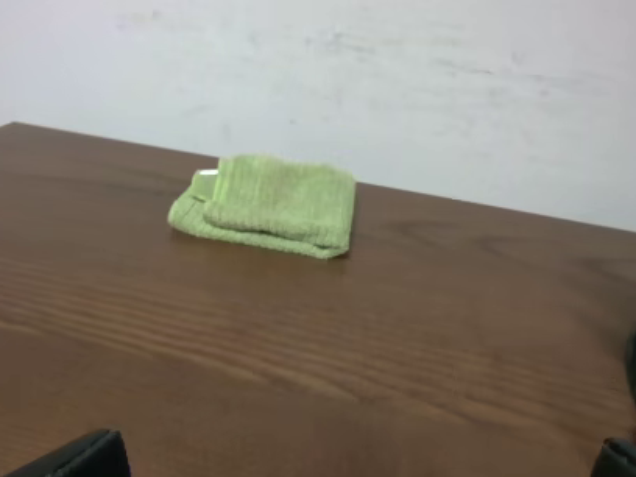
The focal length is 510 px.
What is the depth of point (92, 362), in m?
0.327
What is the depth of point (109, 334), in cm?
35.1
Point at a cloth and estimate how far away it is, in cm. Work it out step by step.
Location: (275, 203)
Edges: (189, 187), (350, 217)
Apparent span = √((350 - 189)² + (217 - 187)²) = 164 px
Actual span ≈ 15.9 cm
Depth = focal length · actual span / apparent span = 510 · 15.9 / 164 = 49.4 cm
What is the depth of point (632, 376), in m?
0.376
